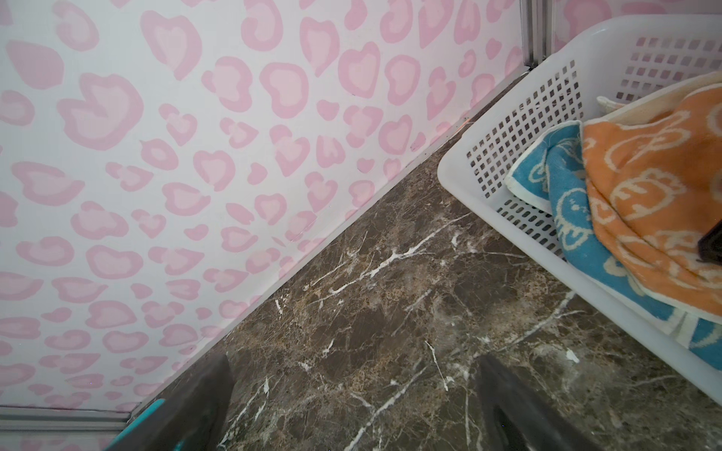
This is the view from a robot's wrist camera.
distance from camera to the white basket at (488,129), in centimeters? 31.9
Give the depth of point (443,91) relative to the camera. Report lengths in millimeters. 469
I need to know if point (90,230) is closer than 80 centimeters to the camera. yes
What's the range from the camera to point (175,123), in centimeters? 35.1
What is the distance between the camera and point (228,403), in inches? 3.6
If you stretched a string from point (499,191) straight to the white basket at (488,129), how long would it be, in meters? 0.087
